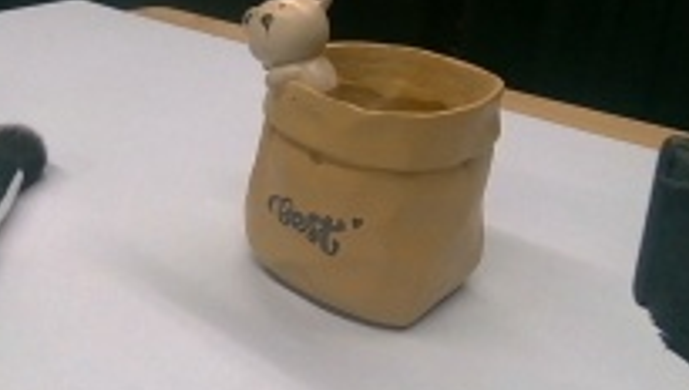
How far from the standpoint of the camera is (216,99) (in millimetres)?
451

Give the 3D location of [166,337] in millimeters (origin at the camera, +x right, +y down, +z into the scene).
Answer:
(-59, 47, 241)

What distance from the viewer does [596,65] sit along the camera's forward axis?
6.794 feet

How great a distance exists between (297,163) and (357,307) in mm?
52

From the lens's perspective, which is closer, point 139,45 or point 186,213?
point 186,213

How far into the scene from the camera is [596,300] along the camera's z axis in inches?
11.36

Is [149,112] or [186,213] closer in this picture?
[186,213]

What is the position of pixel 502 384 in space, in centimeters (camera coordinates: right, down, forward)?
(4.6, 5.7, 24.1)

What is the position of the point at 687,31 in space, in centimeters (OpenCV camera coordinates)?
(82.8, -40.7, 193.1)

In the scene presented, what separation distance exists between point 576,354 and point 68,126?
279 mm

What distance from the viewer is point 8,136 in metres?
0.316

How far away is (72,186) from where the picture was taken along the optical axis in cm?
32.8

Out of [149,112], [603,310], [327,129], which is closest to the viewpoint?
[327,129]

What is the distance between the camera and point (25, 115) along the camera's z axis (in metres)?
0.401

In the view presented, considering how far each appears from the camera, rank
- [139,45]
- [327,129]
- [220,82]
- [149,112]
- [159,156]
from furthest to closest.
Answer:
[139,45]
[220,82]
[149,112]
[159,156]
[327,129]

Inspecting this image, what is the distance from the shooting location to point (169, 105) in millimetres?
436

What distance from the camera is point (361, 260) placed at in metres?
0.243

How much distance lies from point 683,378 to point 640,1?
1.895m

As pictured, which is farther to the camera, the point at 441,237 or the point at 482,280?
the point at 482,280

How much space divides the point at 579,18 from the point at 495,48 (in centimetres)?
36.8

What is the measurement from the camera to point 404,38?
1.717 metres

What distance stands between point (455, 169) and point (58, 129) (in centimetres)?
24.5

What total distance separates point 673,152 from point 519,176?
0.304 meters
